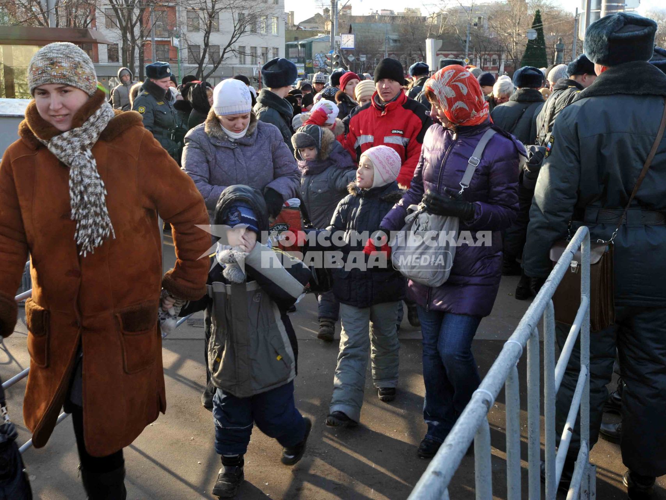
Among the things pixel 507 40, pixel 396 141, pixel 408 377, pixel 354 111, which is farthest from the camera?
pixel 507 40

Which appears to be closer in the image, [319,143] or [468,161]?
[468,161]

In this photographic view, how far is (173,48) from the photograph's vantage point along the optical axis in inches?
2641

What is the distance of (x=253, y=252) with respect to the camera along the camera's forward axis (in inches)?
123

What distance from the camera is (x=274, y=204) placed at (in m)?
4.10

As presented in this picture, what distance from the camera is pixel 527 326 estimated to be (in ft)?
5.51

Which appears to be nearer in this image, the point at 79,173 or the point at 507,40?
the point at 79,173

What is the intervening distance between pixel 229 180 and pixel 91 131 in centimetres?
180

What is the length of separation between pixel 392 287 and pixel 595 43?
1.74 meters

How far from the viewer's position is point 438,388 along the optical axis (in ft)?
11.9

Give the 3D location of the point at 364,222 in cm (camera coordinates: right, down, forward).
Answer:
(18, -16, 408)

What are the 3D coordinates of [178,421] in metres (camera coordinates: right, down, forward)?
(-0.87, 0.96, 3.95)

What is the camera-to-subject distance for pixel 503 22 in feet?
257

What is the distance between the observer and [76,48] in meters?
2.55

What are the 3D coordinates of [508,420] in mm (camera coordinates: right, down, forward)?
(410, 399, 1637)

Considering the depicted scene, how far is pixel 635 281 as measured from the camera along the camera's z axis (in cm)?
301

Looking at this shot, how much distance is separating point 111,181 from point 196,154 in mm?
1730

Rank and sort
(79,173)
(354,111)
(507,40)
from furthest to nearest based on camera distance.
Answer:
(507,40) > (354,111) > (79,173)

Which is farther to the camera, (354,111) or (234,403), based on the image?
(354,111)

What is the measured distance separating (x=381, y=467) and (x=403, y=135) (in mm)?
2784

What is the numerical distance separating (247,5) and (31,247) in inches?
1941

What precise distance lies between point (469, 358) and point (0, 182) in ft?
7.33

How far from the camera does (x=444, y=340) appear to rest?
3458 mm
